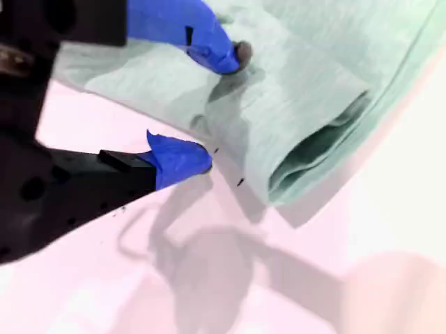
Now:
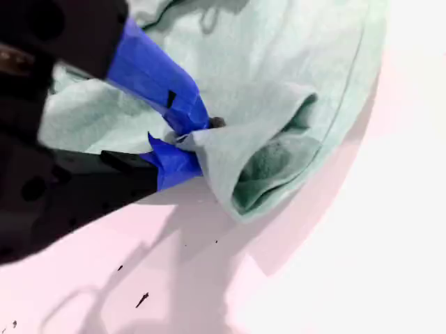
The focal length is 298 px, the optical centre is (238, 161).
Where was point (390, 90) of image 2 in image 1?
out of view
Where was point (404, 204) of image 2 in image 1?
out of view
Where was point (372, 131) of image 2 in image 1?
out of view
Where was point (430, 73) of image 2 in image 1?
out of view
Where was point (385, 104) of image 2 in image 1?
out of view
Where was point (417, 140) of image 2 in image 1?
out of view
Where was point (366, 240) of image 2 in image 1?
out of view
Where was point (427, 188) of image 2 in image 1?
out of view
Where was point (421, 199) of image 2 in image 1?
out of view
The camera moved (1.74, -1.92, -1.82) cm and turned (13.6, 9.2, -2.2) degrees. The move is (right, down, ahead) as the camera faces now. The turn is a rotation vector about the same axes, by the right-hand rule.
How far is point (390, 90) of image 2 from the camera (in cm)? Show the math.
In image 1: out of view, so can't triangulate
Depth by eye ≈ 15.4 cm
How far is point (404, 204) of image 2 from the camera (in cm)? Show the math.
In image 1: out of view, so can't triangulate
Depth by eye ≈ 13.5 cm
